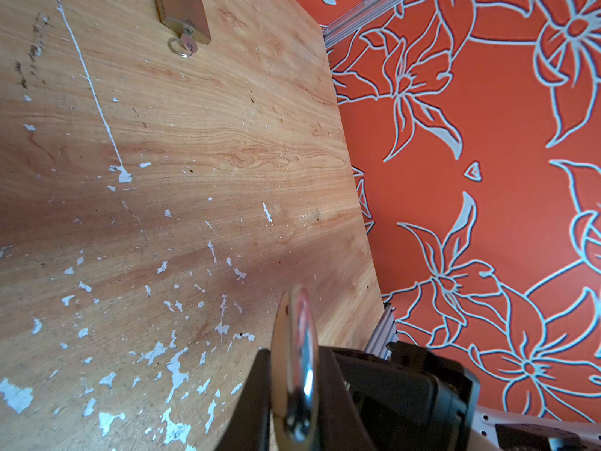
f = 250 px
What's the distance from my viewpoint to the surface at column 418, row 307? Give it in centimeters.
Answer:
Estimated at 70.8 cm.
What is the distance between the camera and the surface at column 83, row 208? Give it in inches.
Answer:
6.9 in from the camera.
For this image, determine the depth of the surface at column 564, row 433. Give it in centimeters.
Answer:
20.4 cm from the camera.
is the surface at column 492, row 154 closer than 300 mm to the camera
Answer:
No.
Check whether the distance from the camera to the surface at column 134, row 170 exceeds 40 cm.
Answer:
No.
